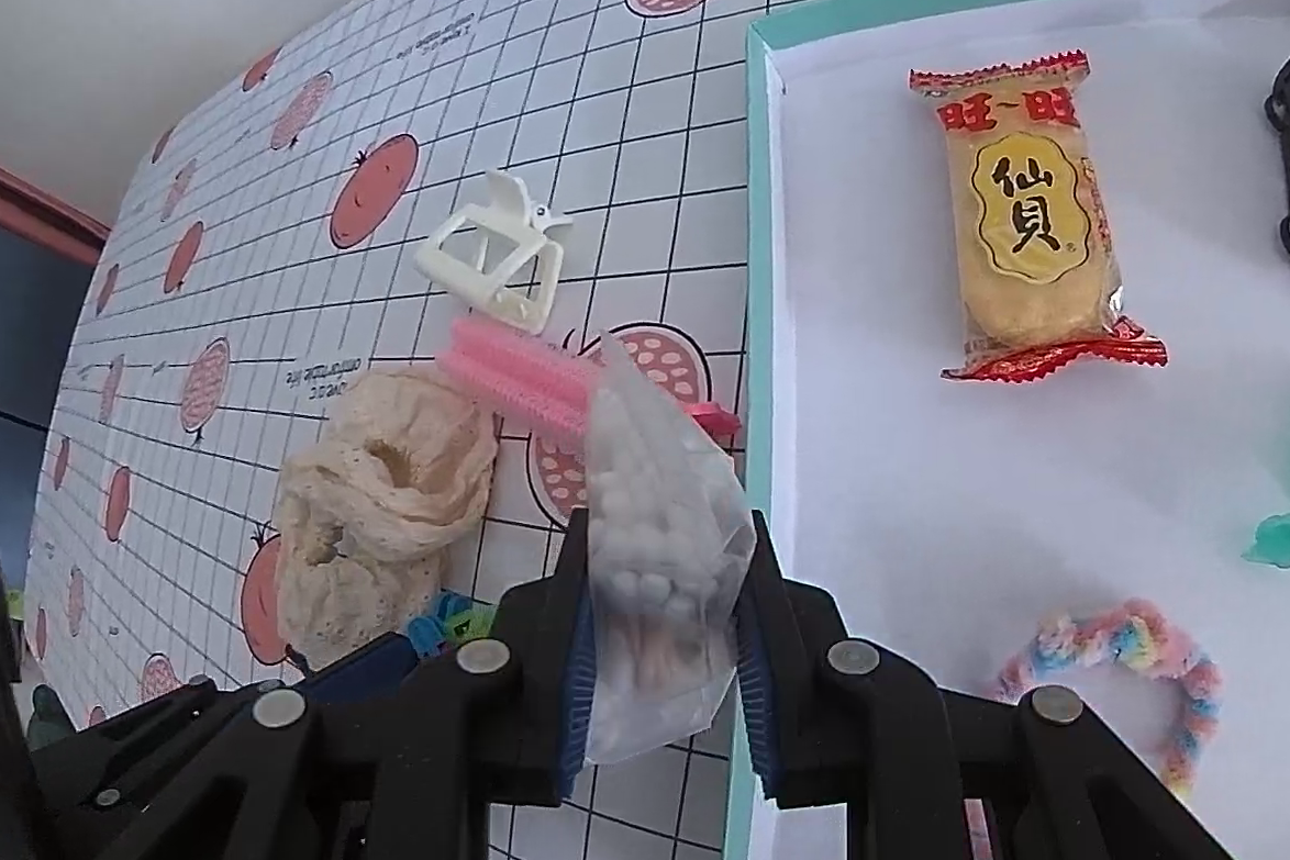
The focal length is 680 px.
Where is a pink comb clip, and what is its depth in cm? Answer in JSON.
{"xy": [515, 380], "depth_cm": 21.1}
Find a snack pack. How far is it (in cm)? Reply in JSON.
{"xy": [1032, 221], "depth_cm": 14.0}
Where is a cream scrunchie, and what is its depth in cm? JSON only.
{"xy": [384, 512], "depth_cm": 19.6}
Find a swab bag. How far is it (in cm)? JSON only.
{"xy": [660, 545], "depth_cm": 9.1}
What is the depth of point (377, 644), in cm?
17.4
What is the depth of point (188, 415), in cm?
37.3
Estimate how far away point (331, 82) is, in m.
0.424
